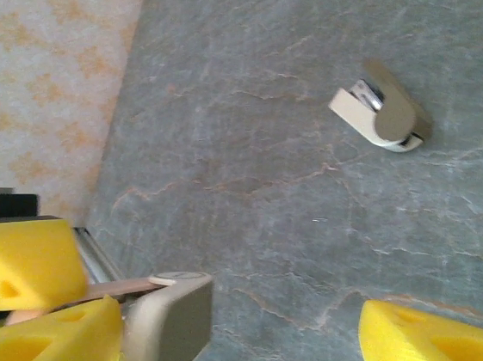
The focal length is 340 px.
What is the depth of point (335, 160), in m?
0.26
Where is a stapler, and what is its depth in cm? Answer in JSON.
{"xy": [380, 111], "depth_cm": 20.7}
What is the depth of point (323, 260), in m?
0.25
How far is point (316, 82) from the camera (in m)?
0.28
